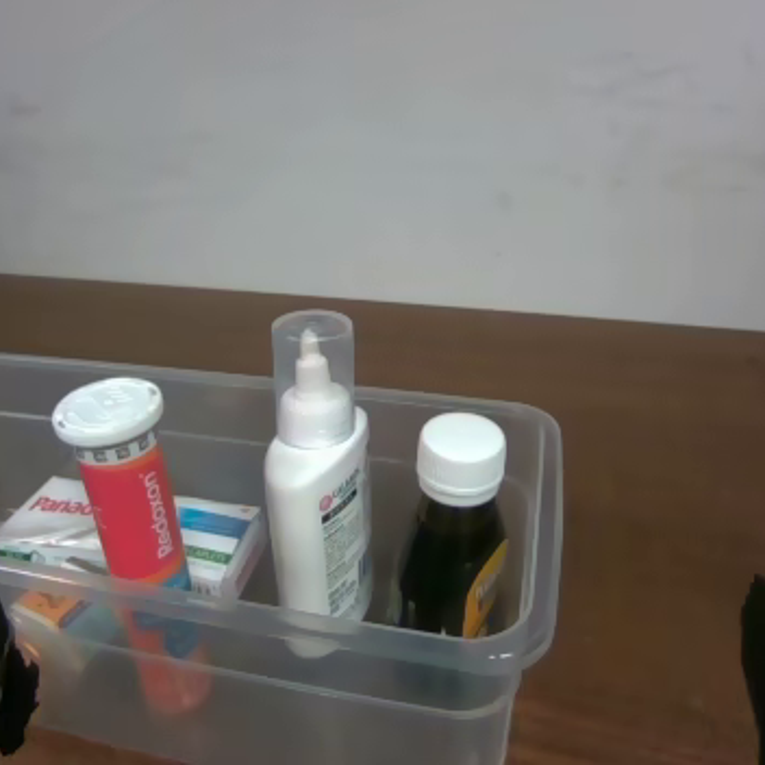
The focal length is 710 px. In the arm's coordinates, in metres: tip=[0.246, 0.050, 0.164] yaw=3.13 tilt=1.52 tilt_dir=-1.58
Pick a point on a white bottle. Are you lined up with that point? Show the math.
White bottle: pixel (318, 453)
Going straight down, the gripper lands: below the image
Gap right in the image ≈ -0.014 m
Gap up in the image ≈ 0.152 m
Image right, in the arm's axes = (cos(yaw), sin(yaw)) = (cos(3.13), sin(3.13)) = (-1.000, 0.012)
Image up, in the arm's axes = (-sin(yaw), cos(yaw)) = (-0.012, -1.000)
Move = gap right × image right + gap up × image up = -0.014 × (-1.000, 0.012) + 0.152 × (-0.012, -1.000) = (0.012, -0.152) m
New position = tip + move = (0.246, 0.050) + (0.012, -0.152) = (0.258, -0.102) m
Length of the move = √(0.012² + (-0.152)²) = 0.152 m
Lined up (within 0.02 m)? 0.152 ≥ 0.02, so no
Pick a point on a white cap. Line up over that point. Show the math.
White cap: pixel (463, 437)
Going straight down, the gripper lands: below the image
Gap right in the image ≈ 0.038 m
Gap up in the image ≈ 0.138 m
Image right, in the arm's axes = (cos(yaw), sin(yaw)) = (cos(3.13), sin(3.13)) = (-1.000, 0.012)
Image up, in the arm's axes = (-sin(yaw), cos(yaw)) = (-0.012, -1.000)
Move = gap right × image right + gap up × image up = 0.038 × (-1.000, 0.012) + 0.138 × (-0.012, -1.000) = (-0.040, -0.138) m
New position = tip + move = (0.246, 0.050) + (-0.040, -0.138) = (0.206, -0.088) m
Length of the move = √((-0.040)² + (-0.138)²) = 0.144 m
Lined up already (within 0.02 m)? 0.144 ≥ 0.02, so no
